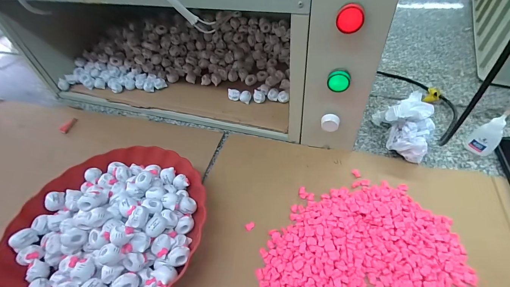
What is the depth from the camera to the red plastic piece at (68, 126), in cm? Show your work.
Edges: (74, 117), (61, 132)
Real size across the line of sight ≈ 4.1 cm
Size in the image = √((74 − 61)² + (132 − 117)²) = 20 px
Focal length ≈ 250 px
Depth = focal length × real size ÷ size in the image = 250 × 4.1 ÷ 20 = 51.2 cm
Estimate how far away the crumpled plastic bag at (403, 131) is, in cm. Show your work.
Edges: (390, 106), (421, 161)
Real size across the line of sight ≈ 10.1 cm
Size in the image = √((421 − 390)² + (161 − 106)²) = 63 px
Depth = focal length × real size ÷ size in the image = 250 × 10.1 ÷ 63 = 40.1 cm
